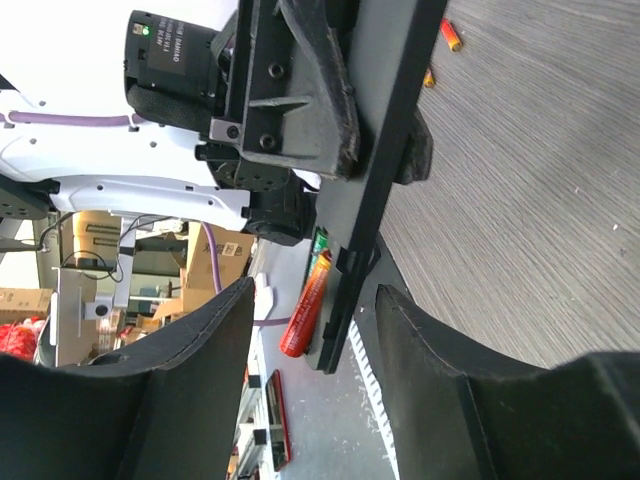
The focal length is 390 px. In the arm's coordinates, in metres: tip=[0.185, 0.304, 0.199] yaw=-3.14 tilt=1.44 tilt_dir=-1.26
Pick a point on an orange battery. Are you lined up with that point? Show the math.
Orange battery: at (296, 339)
Where the gripper would land if lowered vertically: (611, 321)
Gap right in the picture ≈ -0.004 m
Gap up in the picture ≈ -0.019 m
Picture right, in the arm's axes = (cos(yaw), sin(yaw)) = (cos(-3.14), sin(-3.14)) = (-1.000, -0.002)
Picture up, in the arm's axes = (-sin(yaw), cos(yaw)) = (0.002, -1.000)
Move = gap right × picture right + gap up × picture up = -0.004 × (-1.000, -0.002) + (-0.019) × (0.002, -1.000) = (0.004, 0.019) m
Goal = tip + move = (0.185, 0.304) + (0.004, 0.019) = (0.189, 0.323) m
Length of the move = √(0.004² + 0.019²) = 0.019 m
Lined up (within 0.02 m)? 0.019 < 0.02, so yes
